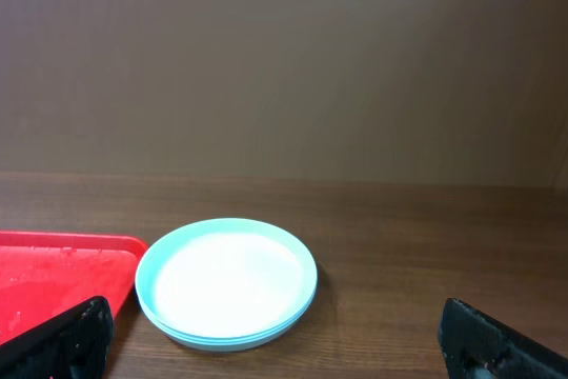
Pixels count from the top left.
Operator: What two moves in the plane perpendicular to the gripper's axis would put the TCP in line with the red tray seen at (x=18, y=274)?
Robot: Left: 28.5 centimetres / down: 16.9 centimetres
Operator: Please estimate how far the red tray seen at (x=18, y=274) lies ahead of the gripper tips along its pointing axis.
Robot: 22.5 centimetres
